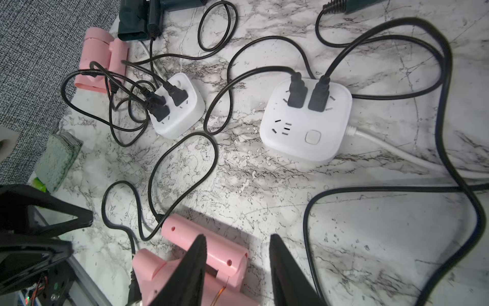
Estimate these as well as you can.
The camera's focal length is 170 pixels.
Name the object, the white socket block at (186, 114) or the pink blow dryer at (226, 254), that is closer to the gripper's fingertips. The pink blow dryer
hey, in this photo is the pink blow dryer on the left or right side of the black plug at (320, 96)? Left
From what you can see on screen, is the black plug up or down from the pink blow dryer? Up
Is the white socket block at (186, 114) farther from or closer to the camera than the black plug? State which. Farther
